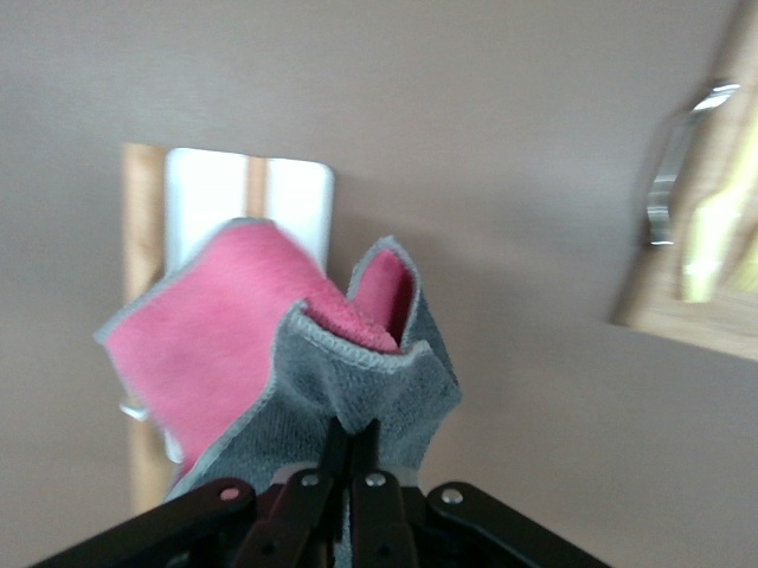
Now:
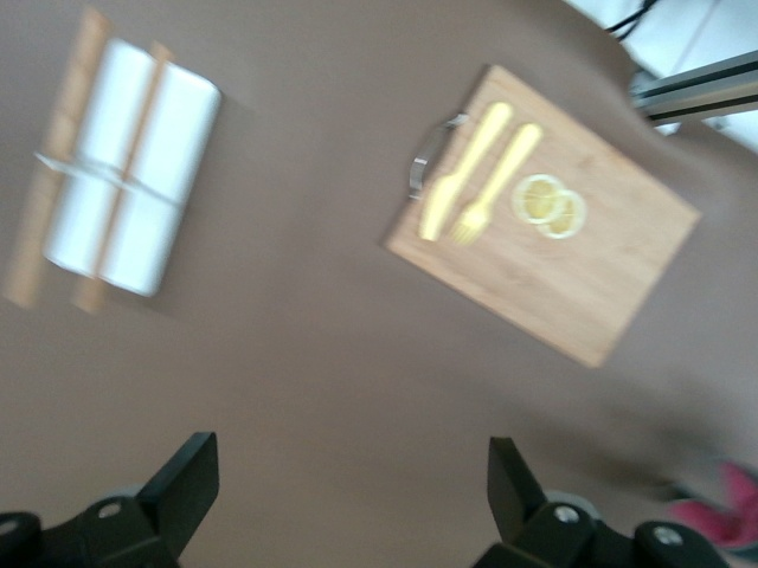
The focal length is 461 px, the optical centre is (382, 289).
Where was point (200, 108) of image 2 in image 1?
[313, 208]
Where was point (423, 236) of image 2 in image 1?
[687, 297]
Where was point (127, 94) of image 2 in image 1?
[208, 220]
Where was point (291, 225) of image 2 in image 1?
[479, 332]
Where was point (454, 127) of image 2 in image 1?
[709, 112]
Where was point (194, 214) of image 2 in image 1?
hidden
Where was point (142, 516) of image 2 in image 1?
on the gripper
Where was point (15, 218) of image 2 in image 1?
[119, 421]
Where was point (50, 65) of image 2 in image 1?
[101, 213]
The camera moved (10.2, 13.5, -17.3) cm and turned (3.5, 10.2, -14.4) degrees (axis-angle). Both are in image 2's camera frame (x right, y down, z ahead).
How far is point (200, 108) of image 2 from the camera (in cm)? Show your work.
Same point in image 1: (313, 208)
Lens distortion: small
Corrected for the turn = (313, 208) rotated by (-3.5, -10.2, 14.4) degrees = (248, 208)
Shift in y = 208 - 108 = 100 px
Pixels from centre = 208 - 289 = -81 px
Depth = (focal length × move down - pixels from centre × move ahead) / shift = (461 × 13.5 - (-81) × (-17.3)) / 100 = (6223.5 - 1401.3) / 100 = 4822.2 / 100 = 48.2 cm
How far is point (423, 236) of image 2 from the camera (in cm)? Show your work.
Same point in image 1: (687, 297)
Lens distortion: small
Corrected for the turn = (687, 297) rotated by (-3.5, -10.2, 14.4) degrees = (569, 383)
Shift in y = 383 - 236 = 147 px
Pixels from centre = 383 - 289 = 94 px
Depth = (focal length × move down - pixels from centre × move ahead) / shift = (461 × 13.5 - 94 × (-17.3)) / 147 = (6223.5 - (-1626.2)) / 147 = 7849.7 / 147 = 53.4 cm
